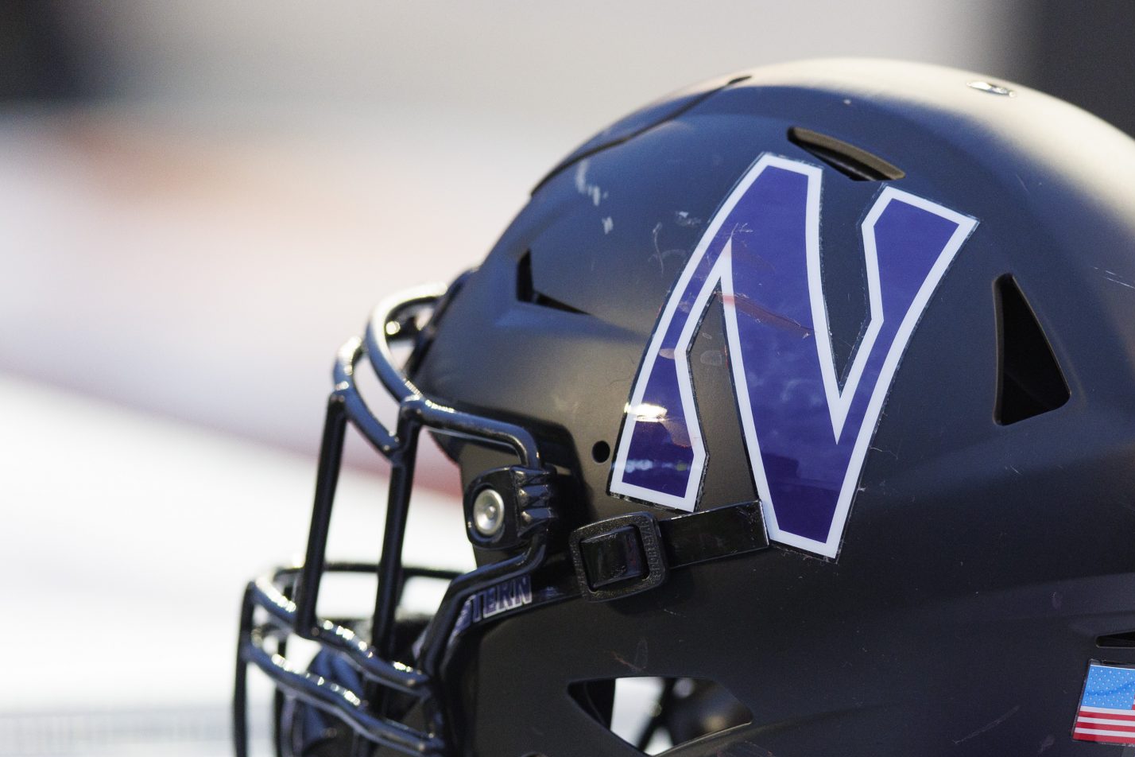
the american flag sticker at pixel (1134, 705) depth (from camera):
60 centimeters
